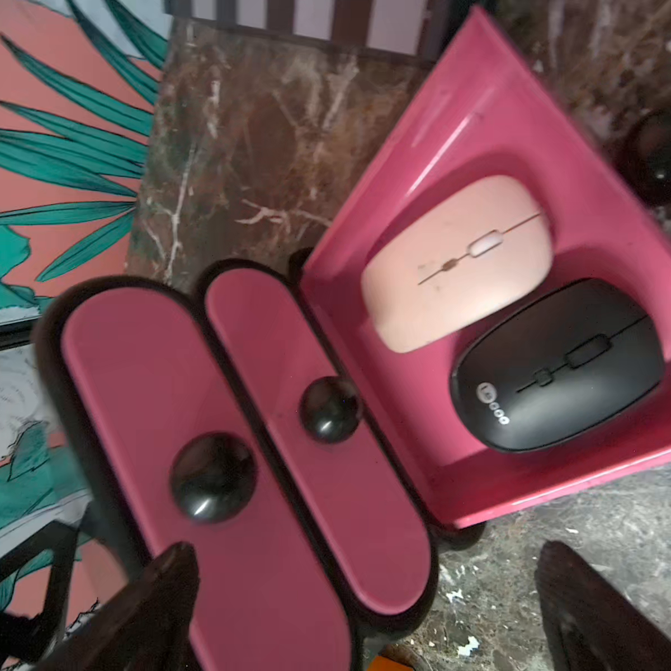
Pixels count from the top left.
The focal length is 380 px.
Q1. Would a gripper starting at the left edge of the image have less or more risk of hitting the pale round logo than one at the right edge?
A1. less

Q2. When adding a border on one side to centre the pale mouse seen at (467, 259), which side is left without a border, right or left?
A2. left

